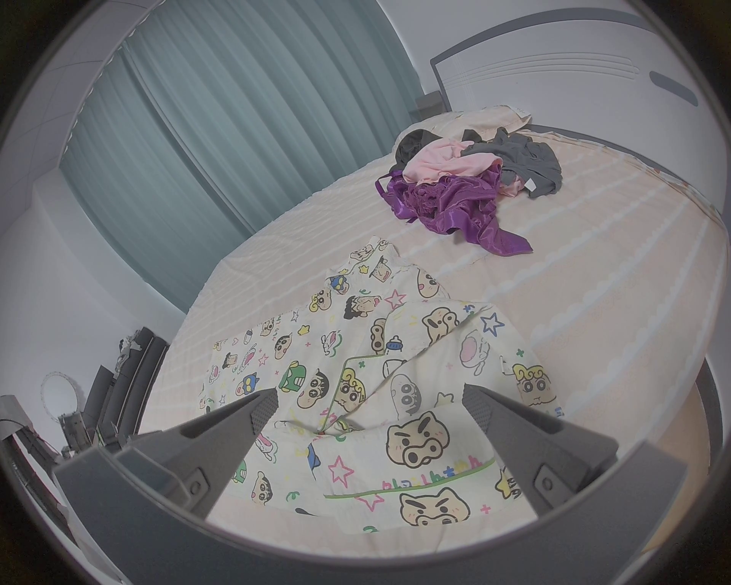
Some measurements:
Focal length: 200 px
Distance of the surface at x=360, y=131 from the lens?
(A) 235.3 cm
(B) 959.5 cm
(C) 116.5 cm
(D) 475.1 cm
C

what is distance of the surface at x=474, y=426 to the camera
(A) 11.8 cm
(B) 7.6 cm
A

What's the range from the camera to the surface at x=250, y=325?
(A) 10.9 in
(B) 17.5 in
B

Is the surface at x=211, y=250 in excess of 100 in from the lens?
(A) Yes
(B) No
B

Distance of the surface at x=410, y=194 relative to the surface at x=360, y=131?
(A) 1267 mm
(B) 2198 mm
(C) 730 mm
A

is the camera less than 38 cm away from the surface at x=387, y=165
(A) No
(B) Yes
A

